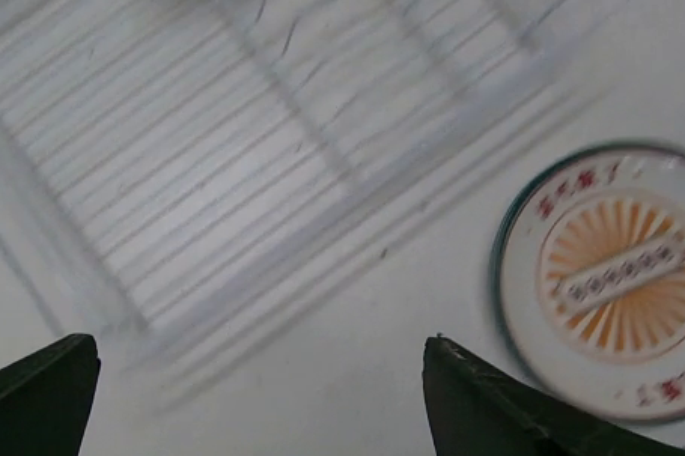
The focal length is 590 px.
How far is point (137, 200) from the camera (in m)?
0.453
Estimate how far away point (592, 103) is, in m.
0.445
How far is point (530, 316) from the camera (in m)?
0.436
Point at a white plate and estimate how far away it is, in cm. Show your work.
Pixel: (631, 255)
Opposite edges: (632, 143), (632, 419)
Apparent size = 419 - 143 = 276 px
True size ~ 20.2 cm
Distance from the camera = focal length * true size / apparent size = 590 * 20.2 / 276 = 43.2 cm
